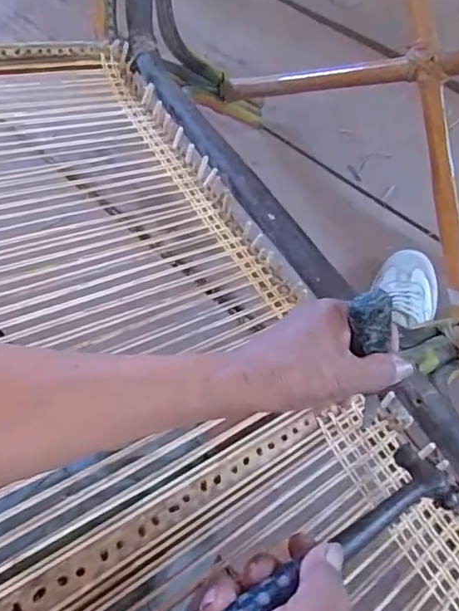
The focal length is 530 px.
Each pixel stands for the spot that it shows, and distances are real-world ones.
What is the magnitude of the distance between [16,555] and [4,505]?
31mm

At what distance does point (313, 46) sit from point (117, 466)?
938 mm

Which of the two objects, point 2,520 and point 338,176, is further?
point 338,176

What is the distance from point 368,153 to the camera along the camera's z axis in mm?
952

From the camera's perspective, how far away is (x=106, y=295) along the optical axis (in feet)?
1.504

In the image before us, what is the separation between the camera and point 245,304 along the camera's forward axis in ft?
1.643

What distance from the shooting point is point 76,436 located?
30.8 centimetres

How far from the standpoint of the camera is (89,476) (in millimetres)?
371

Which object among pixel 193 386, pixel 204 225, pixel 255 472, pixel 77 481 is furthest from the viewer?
pixel 204 225

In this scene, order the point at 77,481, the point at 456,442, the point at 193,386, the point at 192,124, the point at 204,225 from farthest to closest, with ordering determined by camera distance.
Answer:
1. the point at 192,124
2. the point at 204,225
3. the point at 456,442
4. the point at 77,481
5. the point at 193,386

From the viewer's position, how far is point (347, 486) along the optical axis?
1.388 feet

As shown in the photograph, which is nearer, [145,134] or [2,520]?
[2,520]

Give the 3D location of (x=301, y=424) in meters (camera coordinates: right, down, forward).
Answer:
(0.059, 0.095, 0.440)

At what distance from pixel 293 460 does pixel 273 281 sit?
17.9 cm

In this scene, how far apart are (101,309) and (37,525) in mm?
168

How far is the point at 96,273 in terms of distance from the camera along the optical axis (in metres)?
0.468

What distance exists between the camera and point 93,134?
564 millimetres

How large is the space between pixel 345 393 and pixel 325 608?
12.0 centimetres

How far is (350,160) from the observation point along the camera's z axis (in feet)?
3.153

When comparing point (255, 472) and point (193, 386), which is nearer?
point (193, 386)

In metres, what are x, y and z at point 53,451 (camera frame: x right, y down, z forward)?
(-0.096, 0.079, 0.306)

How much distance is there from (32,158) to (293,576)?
0.425 metres

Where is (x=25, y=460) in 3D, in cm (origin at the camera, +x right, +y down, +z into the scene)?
(-10.8, 8.2, 29.8)
